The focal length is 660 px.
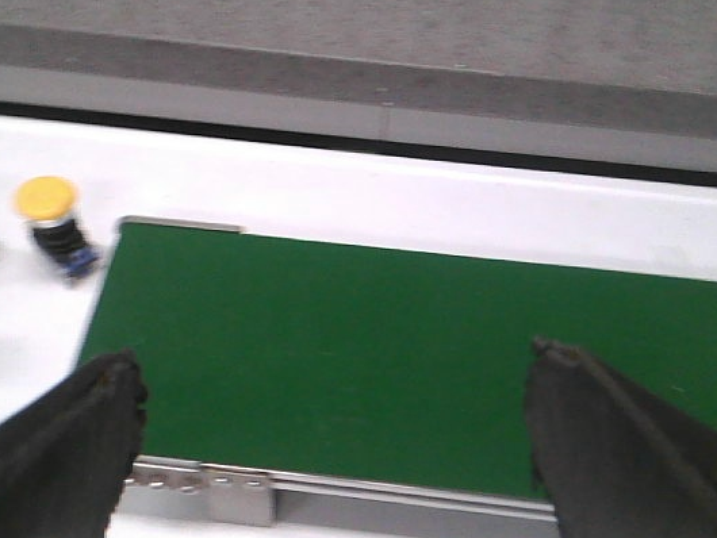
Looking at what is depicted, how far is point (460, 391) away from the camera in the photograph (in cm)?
35.8

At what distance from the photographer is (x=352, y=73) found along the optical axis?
0.51m

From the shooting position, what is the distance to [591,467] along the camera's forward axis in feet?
0.32

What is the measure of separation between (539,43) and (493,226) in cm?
15.0

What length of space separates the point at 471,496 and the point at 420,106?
0.32 m

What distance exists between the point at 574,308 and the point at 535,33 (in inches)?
10.06

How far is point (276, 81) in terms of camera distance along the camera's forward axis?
0.52 metres

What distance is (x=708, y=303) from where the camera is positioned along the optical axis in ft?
1.35

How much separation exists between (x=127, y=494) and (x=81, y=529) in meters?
0.31

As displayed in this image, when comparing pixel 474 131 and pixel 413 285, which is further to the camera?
pixel 474 131

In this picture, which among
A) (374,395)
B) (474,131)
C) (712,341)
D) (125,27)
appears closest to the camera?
(374,395)

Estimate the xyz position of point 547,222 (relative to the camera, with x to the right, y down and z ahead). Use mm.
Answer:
(151, -38, 537)

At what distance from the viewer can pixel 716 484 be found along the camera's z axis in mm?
74

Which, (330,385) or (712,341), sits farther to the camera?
(712,341)

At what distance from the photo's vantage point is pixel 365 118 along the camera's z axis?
1.795 ft

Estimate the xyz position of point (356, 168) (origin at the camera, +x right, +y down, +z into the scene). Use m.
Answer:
(-0.002, -0.085, 0.556)

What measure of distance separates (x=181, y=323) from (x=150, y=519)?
108 mm

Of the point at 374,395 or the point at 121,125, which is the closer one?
the point at 374,395

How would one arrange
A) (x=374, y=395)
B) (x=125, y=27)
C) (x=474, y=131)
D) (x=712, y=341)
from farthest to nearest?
(x=474, y=131) > (x=125, y=27) > (x=712, y=341) > (x=374, y=395)

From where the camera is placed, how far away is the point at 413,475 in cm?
32.7

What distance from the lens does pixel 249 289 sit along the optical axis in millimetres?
386

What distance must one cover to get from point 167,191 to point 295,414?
0.25m

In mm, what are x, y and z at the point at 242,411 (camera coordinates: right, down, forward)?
(-59, 72, 339)
